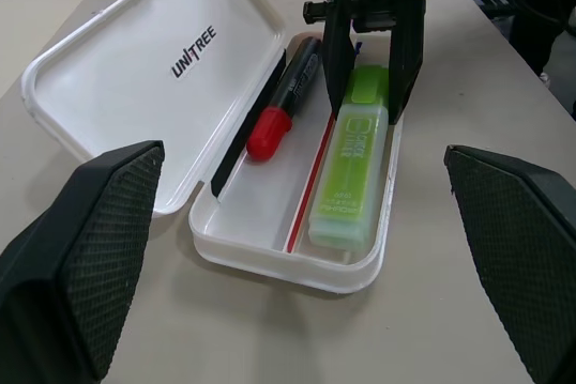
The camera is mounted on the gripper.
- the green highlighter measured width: 1.0in
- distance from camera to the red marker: 10.0in
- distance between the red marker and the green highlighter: 2.9in
